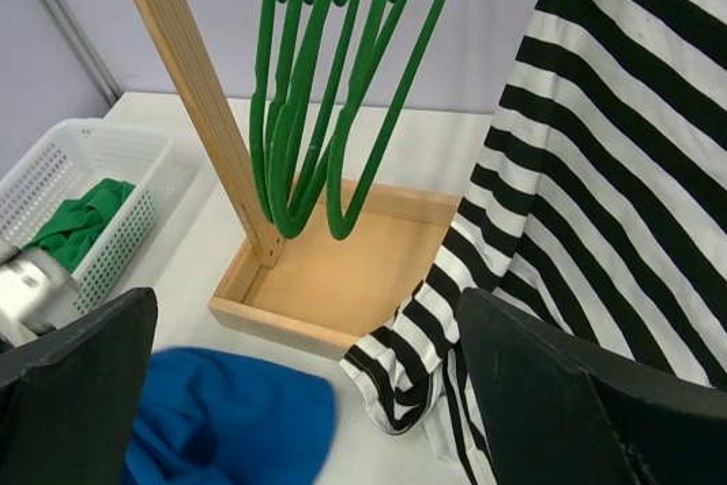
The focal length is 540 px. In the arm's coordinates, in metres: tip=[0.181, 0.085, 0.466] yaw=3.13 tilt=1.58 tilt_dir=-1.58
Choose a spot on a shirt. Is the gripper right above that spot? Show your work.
Shirt: pixel (633, 127)
Going straight down, the gripper lands: below the image
Error right in the image ≈ 0.198 m
Error up in the image ≈ 0.215 m
Image right, in the arm's axes = (cos(yaw), sin(yaw)) = (cos(3.13), sin(3.13)) = (-1.000, 0.012)
Image up, in the arm's axes = (-sin(yaw), cos(yaw)) = (-0.012, -1.000)
Move = error right * image right + error up * image up = 0.198 * (-1.000, 0.012) + 0.215 * (-0.012, -1.000) = (-0.201, -0.213) m
Target = tip + move = (0.181, 0.085) + (-0.201, -0.213) = (-0.020, -0.128) m
Distance to move = sqrt((-0.201)^2 + (-0.213)^2) = 0.293 m
Lined up (within 0.02 m)? 0.293 >= 0.02, so no
